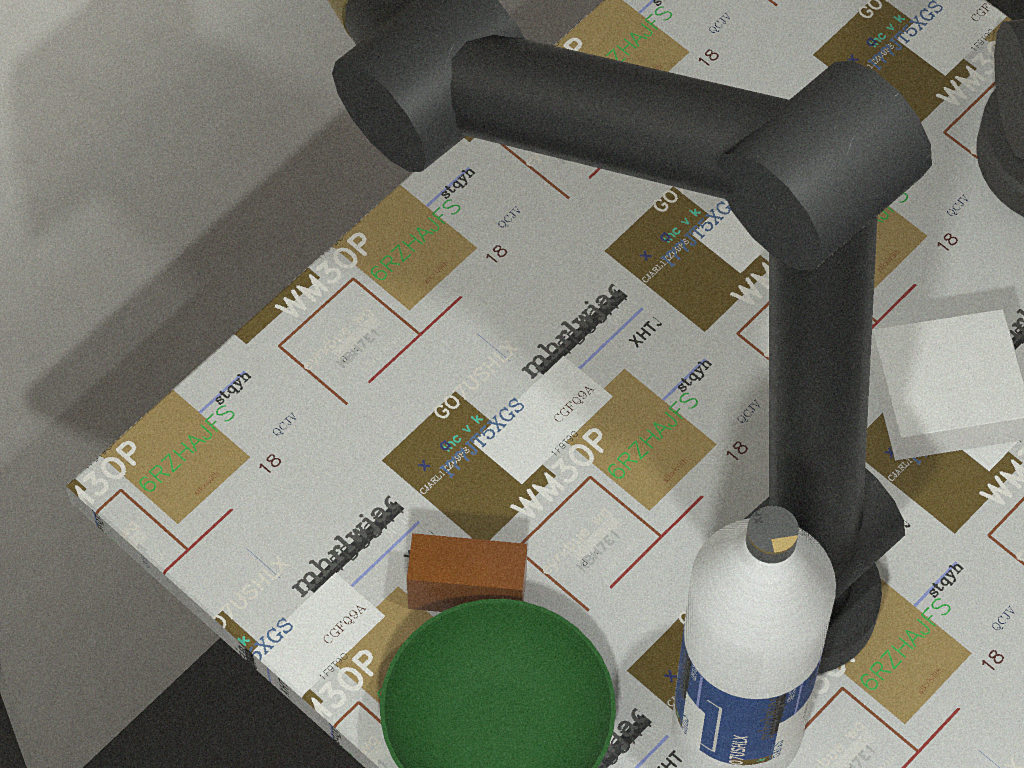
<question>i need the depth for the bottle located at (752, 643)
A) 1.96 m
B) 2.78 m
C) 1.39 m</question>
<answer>A) 1.96 m</answer>
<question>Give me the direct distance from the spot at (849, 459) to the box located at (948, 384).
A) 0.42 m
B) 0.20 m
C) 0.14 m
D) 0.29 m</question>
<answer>D) 0.29 m</answer>
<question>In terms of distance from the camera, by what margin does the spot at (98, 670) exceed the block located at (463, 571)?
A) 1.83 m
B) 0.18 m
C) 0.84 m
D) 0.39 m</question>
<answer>C) 0.84 m</answer>
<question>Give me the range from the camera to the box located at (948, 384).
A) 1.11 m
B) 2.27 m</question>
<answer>B) 2.27 m</answer>
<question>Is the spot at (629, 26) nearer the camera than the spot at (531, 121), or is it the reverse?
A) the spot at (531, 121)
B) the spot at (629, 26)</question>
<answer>A) the spot at (531, 121)</answer>
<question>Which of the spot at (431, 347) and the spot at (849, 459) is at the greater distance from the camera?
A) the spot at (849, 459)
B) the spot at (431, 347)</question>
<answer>B) the spot at (431, 347)</answer>
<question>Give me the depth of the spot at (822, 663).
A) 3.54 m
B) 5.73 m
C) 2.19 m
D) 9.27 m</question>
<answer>C) 2.19 m</answer>
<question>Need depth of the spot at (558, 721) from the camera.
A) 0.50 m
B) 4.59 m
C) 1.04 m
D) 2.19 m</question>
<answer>D) 2.19 m</answer>
